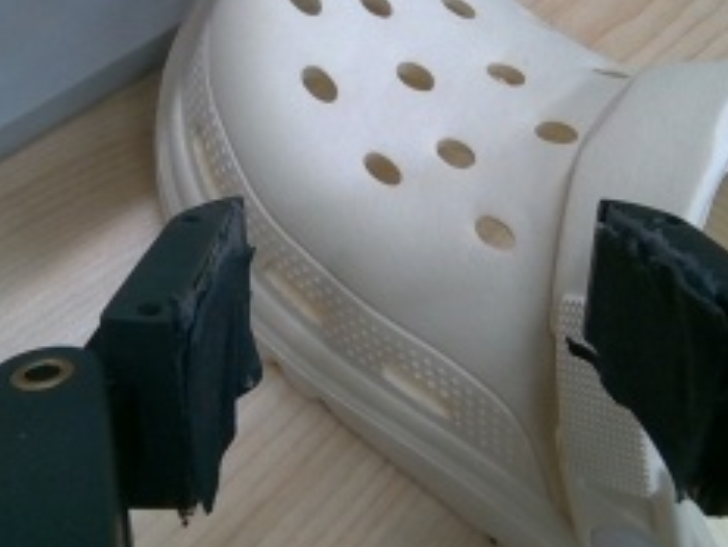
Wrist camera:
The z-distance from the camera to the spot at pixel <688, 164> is 119 millimetres.
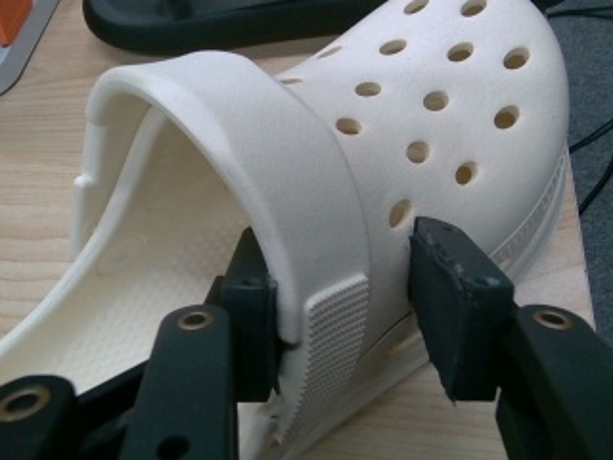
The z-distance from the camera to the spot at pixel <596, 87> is 959 millimetres.
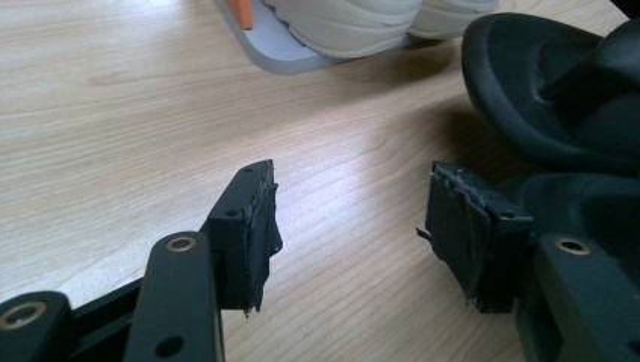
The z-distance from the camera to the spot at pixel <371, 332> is 159 millimetres.
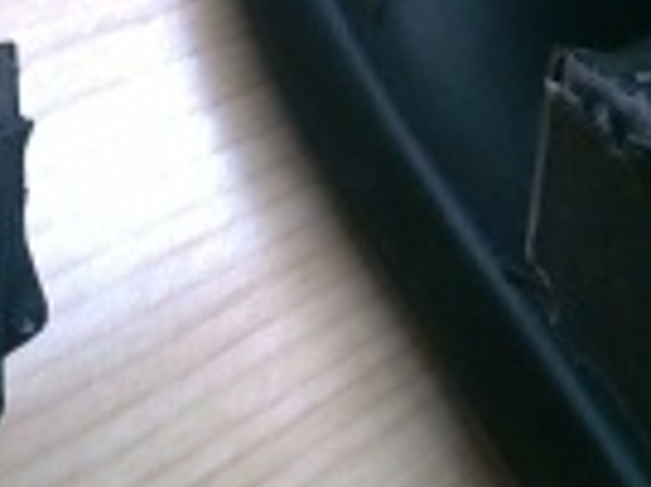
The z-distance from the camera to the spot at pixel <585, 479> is 158 millimetres.
